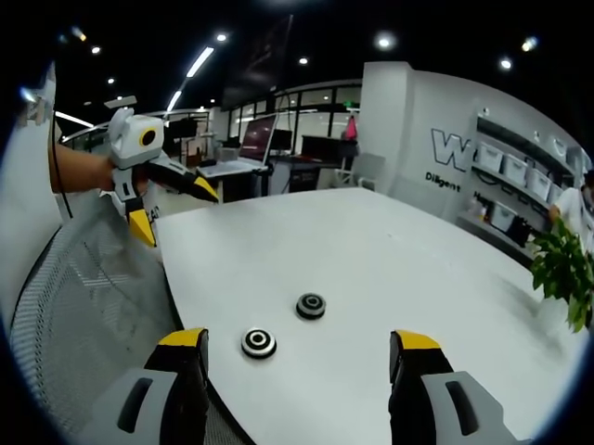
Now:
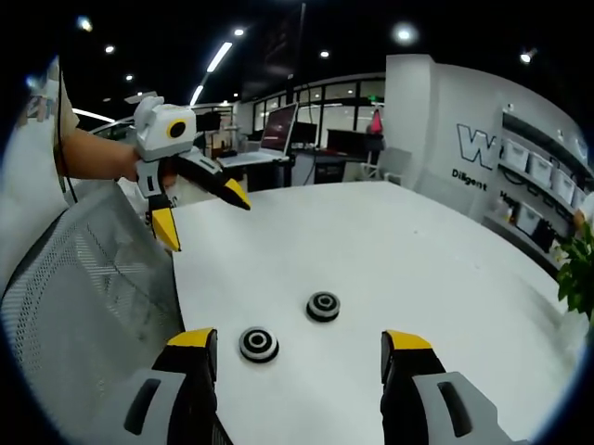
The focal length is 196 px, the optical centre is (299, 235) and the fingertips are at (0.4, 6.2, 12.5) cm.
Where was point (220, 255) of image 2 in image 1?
[208, 262]
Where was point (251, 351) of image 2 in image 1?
[253, 349]
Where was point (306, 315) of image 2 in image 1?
[296, 314]
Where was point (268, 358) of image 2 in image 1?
[267, 354]
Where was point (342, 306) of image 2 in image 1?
[327, 305]
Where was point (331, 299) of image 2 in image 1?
[318, 300]
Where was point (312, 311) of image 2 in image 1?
[301, 311]
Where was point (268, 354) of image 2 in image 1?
[268, 351]
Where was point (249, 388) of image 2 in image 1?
[253, 383]
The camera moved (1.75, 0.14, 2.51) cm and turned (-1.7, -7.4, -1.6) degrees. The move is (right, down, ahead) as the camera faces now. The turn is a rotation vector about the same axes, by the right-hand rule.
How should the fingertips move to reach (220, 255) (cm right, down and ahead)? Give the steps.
In image 1: (208, 262)
Lens distortion: too large to triangulate
Depth ~ 34.1 cm
Right of the camera ~ -14.5 cm
Down from the camera ~ 3.7 cm
From the fingertips = (right, down, depth) - fingertips = (-14.5, 3.7, 34.1) - (0.4, 6.2, 12.5) = (-14.9, -2.5, 21.6) cm
Is that point where the fingertips would close? no
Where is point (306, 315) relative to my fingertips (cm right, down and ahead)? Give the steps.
In image 1: (296, 314)
Lens distortion: too large to triangulate
Depth ~ 24.5 cm
Right of the camera ~ 1.0 cm
Down from the camera ~ 10.6 cm
From the fingertips = (right, down, depth) - fingertips = (1.0, 10.6, 24.5) - (0.4, 6.2, 12.5) = (0.6, 4.4, 12.0) cm
Is that point where the fingertips would close? no
